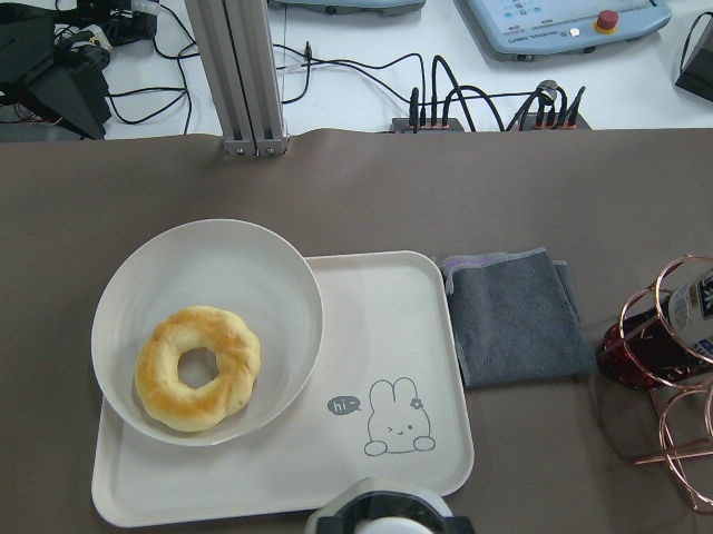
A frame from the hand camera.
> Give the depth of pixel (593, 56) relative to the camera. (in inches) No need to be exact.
32
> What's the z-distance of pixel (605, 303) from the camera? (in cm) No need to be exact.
50
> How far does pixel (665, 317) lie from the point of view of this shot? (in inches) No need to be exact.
15
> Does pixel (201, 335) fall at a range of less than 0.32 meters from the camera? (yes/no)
no
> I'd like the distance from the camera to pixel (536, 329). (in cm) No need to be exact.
48
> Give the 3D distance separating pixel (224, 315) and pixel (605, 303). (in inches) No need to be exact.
14
